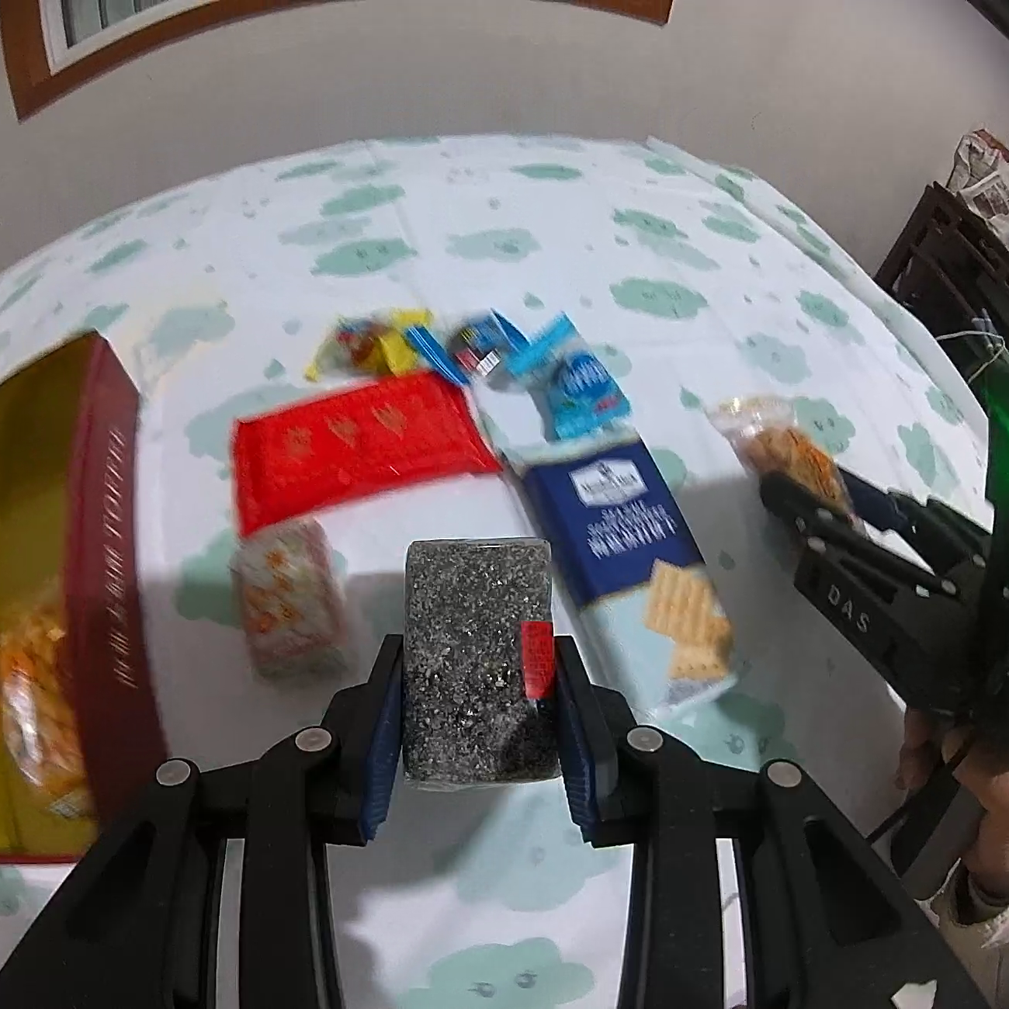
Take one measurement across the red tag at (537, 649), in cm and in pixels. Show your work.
Real size ≈ 1.9 cm
Opposite edges: (536, 622), (540, 699)
Size in the image = √((540 - 536)² + (699 - 622)²) = 77 px
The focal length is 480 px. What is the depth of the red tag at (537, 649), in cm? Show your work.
Distance = focal length · real size / size in the image = 480 · 1.9 / 77 = 11.8 cm
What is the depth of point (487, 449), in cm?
19.7
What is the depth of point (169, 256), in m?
0.275
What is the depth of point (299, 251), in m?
0.272
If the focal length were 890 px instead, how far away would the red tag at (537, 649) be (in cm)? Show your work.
Distance = focal length · real size / size in the image = 890 · 1.9 / 77 = 22.0 cm
